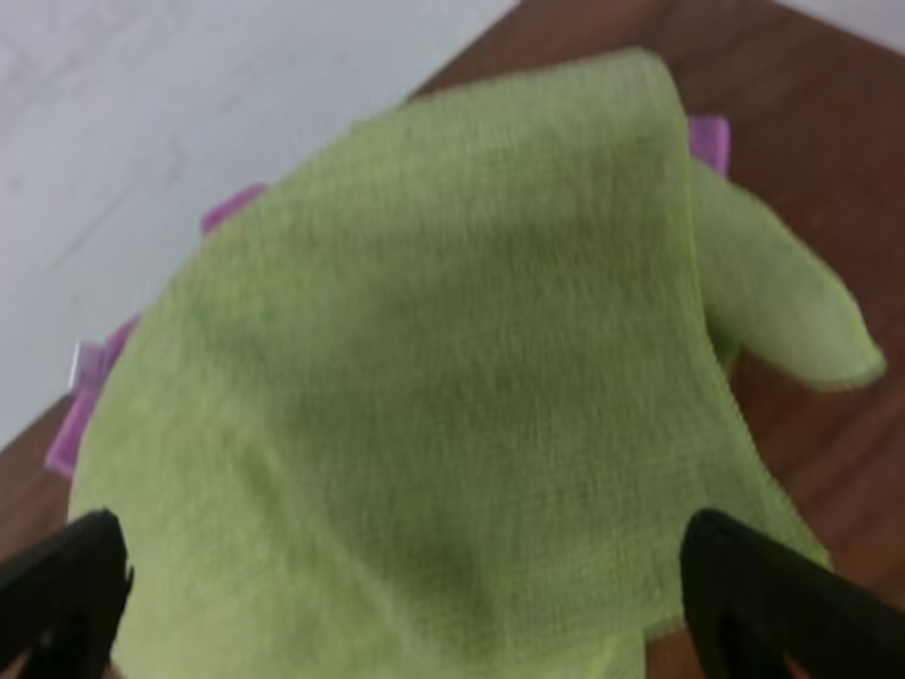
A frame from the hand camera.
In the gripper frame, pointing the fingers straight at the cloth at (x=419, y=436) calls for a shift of 0.7 centimeters to the right and 2.3 centimeters down.
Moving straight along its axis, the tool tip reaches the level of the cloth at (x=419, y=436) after 6.9 centimeters.
